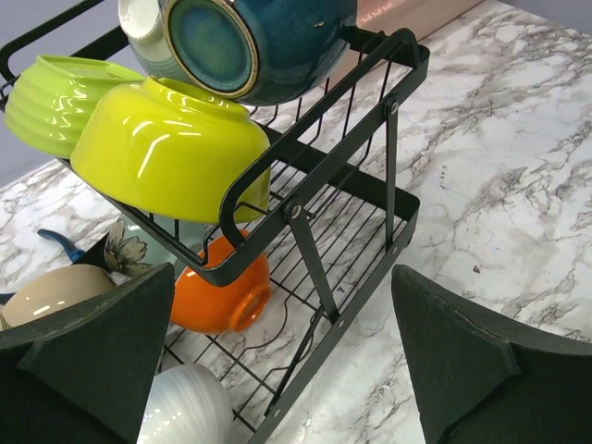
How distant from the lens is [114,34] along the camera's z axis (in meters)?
0.33

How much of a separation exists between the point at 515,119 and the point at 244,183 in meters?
0.51

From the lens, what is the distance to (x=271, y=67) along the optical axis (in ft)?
0.64

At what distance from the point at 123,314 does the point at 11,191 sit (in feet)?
2.25

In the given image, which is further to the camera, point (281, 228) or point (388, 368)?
point (388, 368)

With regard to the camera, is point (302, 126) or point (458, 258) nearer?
point (302, 126)

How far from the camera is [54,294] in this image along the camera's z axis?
334 mm

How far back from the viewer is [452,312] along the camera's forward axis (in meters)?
0.09

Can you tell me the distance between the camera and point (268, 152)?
6.58 inches

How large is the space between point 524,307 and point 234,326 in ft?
0.97

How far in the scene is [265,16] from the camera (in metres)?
0.18

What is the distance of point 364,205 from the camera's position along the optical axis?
18.75 inches

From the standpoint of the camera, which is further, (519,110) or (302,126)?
(519,110)

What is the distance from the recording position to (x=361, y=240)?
1.468 feet

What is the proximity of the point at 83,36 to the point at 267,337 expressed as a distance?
54.4 centimetres

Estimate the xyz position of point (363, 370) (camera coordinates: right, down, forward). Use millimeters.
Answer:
(65, 145, 364)

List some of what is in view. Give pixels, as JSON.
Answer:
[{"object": "small bowl", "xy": [223, 291]}]

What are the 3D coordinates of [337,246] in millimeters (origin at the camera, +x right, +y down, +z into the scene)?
(47, 25, 448)
